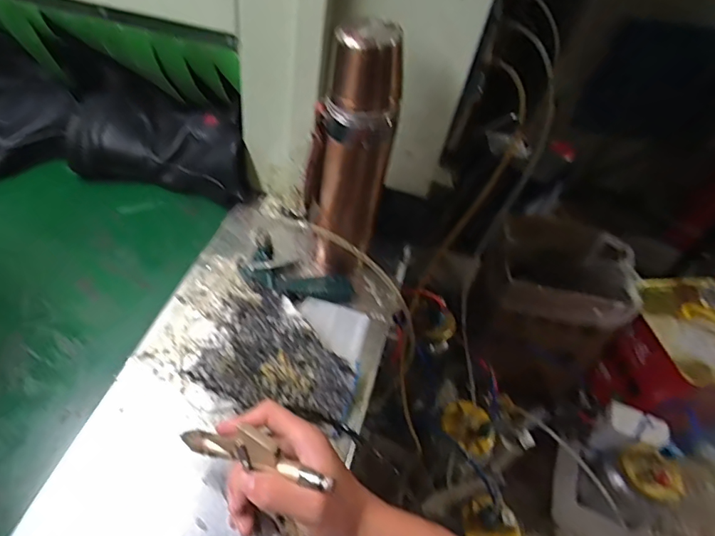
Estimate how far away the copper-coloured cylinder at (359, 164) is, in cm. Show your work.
Opposite edges: (377, 18), (325, 275)
Real span ≈ 26.2 cm
Span in pixels = √((377 - 325)² + (275 - 18)²) = 262 px
Focal length ≈ 490 px
Distance = focal length × real span / span in pixels = 490 × 26.2 / 262 = 49.0 cm
